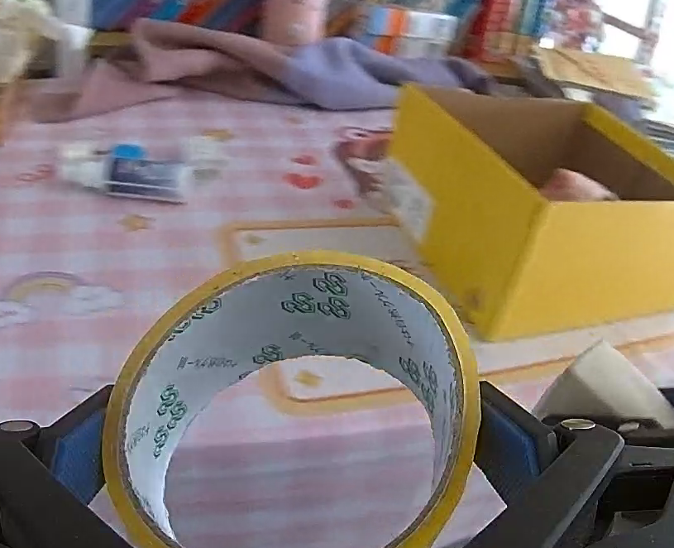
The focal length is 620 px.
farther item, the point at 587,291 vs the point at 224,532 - the point at 587,291
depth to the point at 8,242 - 0.434 m
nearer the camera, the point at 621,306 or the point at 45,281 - the point at 45,281
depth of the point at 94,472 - 0.112 m
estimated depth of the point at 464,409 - 0.121 m
